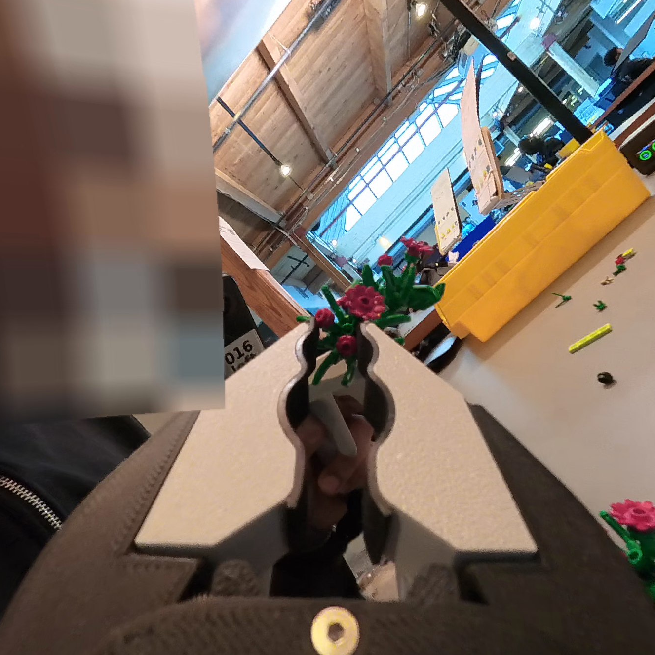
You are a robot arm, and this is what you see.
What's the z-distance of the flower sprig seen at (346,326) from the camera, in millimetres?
I'd say 143 millimetres.
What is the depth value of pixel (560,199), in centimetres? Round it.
The depth is 51 centimetres.
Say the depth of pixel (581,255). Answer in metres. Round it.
0.51 metres, roughly.
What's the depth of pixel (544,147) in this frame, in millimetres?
I'd say 3991 millimetres.
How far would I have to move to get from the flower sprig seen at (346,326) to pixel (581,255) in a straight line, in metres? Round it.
About 0.50 metres, straight-line.
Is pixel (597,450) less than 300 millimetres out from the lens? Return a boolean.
True
